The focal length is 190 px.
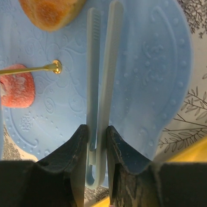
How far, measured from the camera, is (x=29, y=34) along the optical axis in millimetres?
208

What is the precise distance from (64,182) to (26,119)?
0.229 metres

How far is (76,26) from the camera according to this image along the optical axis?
17.4cm

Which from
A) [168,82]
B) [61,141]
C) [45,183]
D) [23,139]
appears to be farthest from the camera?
[23,139]

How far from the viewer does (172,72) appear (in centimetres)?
12.6

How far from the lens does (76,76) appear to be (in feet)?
0.615

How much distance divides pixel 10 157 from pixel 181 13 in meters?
0.348

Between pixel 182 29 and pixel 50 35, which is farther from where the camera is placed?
pixel 50 35

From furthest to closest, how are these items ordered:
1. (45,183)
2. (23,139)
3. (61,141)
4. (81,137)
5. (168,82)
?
1. (23,139)
2. (61,141)
3. (168,82)
4. (81,137)
5. (45,183)

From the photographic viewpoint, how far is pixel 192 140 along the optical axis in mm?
139

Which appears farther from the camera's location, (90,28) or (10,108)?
(10,108)

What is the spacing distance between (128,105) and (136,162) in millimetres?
88

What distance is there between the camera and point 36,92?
22.9cm

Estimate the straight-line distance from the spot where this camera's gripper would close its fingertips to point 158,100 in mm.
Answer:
51

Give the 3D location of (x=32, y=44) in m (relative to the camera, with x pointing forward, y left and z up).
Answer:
(0.210, 0.080, 0.067)

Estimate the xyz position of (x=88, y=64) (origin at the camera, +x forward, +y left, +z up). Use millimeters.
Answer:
(130, 10, 27)

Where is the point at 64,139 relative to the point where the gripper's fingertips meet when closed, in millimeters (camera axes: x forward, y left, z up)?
(70, 41, -23)

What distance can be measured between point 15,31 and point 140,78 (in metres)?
0.162

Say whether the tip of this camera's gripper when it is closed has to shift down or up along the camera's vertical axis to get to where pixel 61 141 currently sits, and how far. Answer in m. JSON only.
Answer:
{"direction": "down", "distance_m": 0.026}

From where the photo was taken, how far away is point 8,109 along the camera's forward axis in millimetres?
262

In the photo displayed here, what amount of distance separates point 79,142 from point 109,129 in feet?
0.104

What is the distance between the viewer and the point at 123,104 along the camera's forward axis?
0.530ft

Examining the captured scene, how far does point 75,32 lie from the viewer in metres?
0.176

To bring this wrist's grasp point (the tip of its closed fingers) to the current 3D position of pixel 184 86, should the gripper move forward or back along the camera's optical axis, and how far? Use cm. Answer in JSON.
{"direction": "back", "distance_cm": 2.0}

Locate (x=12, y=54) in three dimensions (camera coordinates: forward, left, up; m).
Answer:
(0.234, 0.116, 0.062)

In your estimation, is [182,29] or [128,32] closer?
[182,29]

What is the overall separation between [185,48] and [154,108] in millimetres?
46
